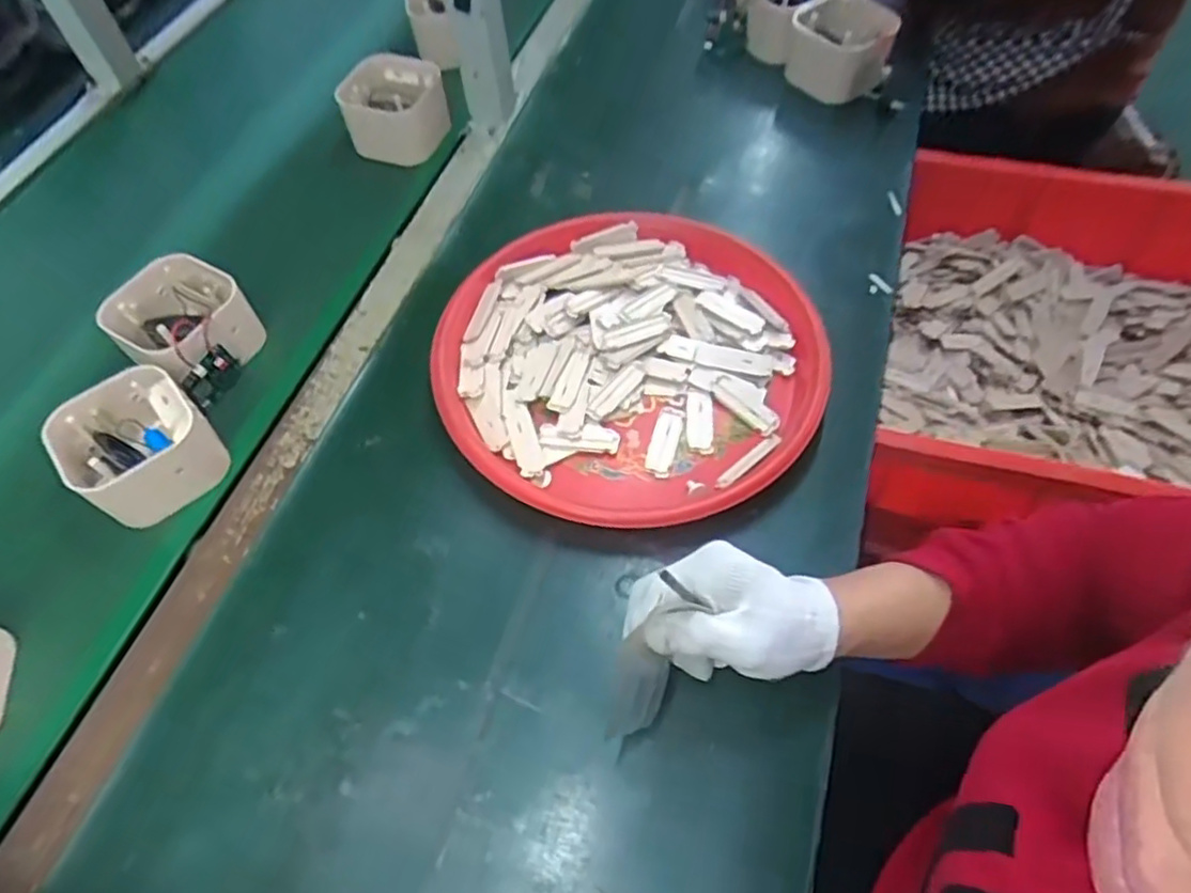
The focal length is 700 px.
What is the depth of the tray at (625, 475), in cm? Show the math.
Endpoints: (429, 370), (831, 370)
True size ≈ 30.8 cm
Apparent size = 831 - 429 = 402 px
Distance from the camera = focal length * true size / apparent size = 700 * 30.8 / 402 = 53.6 cm
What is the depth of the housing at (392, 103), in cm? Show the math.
Endpoints: (339, 109), (449, 110)
True size ≈ 11.1 cm
Apparent size = sqrt((449 - 339)^2 + (110 - 109)^2) = 110 px
Distance from the camera = focal length * true size / apparent size = 700 * 11.1 / 110 = 70.6 cm
